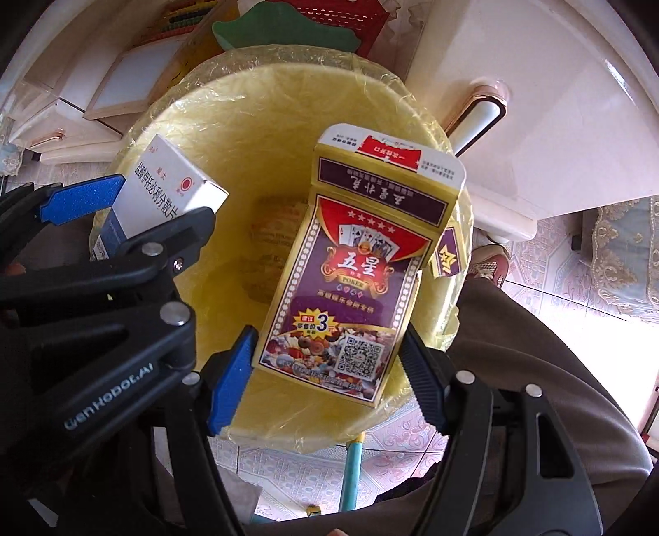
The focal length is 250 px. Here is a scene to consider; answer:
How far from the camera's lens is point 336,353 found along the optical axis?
0.102m

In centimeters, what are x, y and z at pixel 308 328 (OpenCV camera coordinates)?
(-0.9, 2.7, 10.5)

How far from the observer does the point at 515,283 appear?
0.415 meters

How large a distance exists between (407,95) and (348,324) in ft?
0.439

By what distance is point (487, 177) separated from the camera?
0.236m

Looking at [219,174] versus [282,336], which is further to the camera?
[219,174]

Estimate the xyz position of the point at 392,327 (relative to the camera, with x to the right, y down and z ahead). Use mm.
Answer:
(27, 27, 104)

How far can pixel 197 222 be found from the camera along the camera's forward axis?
93 millimetres

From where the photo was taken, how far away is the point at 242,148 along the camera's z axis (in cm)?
21.5

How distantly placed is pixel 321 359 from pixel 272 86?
173mm

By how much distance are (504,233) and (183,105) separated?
44.5 centimetres

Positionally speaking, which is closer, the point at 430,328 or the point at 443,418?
the point at 443,418

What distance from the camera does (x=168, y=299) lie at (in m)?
0.055

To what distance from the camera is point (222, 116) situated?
16.0cm

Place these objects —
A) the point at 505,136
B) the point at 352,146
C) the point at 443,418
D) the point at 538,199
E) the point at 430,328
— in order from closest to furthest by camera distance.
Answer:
the point at 443,418 → the point at 352,146 → the point at 430,328 → the point at 505,136 → the point at 538,199

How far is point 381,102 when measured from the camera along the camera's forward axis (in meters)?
0.133

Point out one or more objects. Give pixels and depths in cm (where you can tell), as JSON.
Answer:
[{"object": "embroidered sofa cover", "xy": [626, 248]}, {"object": "playing-card box", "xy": [363, 264], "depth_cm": 11.0}]

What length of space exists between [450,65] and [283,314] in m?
0.172
